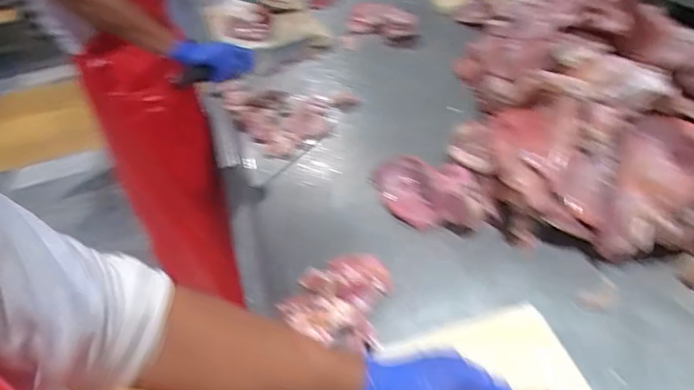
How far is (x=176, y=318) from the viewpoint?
40.4 cm

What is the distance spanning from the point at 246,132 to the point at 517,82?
0.56m

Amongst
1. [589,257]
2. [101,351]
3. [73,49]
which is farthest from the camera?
[73,49]

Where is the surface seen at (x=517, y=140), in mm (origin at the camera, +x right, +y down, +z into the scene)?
(275, -88, 763)

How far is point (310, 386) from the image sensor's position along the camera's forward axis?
0.44 metres

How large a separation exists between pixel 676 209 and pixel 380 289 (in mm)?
423

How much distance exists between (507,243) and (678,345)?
0.839 feet

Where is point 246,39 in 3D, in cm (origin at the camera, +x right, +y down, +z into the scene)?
(-28.3, -43.9, 136.8)

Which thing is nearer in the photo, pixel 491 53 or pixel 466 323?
pixel 466 323

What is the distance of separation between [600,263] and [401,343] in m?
0.33

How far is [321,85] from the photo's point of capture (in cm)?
120.3

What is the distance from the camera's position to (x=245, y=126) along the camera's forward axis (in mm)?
1064

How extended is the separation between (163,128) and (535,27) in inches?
41.10

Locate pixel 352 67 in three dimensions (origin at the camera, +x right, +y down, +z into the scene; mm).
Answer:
(15, -350, 1318)

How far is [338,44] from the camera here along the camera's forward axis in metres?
1.34

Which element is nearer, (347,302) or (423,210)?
(347,302)

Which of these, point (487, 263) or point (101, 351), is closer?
point (101, 351)

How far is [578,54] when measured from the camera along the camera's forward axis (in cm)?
82.9

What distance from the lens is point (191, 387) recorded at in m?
0.42

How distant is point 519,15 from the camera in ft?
4.40

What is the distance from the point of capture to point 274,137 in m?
1.01

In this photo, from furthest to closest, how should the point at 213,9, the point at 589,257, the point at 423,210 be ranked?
the point at 213,9 → the point at 423,210 → the point at 589,257

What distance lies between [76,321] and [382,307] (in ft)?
1.43
